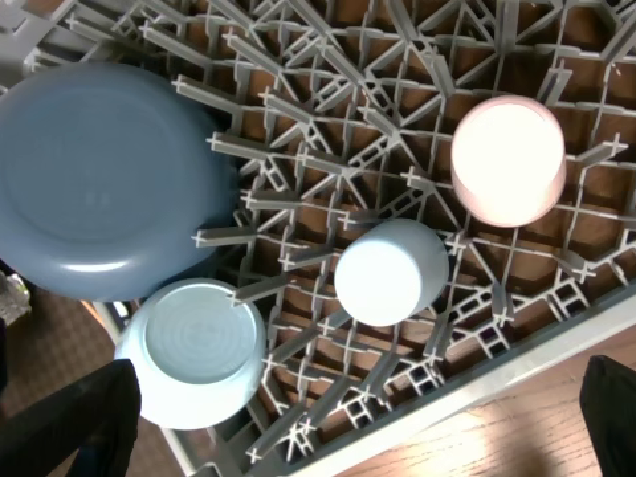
<question>How far in front of the tool tip does the pink cup at (509,167) sit along the tool axis, ignoring sideways offset? Give it in cm. Roughly is fine.</question>
<answer>Roughly 15 centimetres</answer>
<question>In order to align with the pink cup at (509,167), should the arm translate left or right?</question>
<answer>Right</answer>
<question>vertical distance from gripper axis to the pink cup at (509,167) (gripper frame)? Give it in cm. Roughly is fine.</question>
<answer>Up: 1 centimetre</answer>
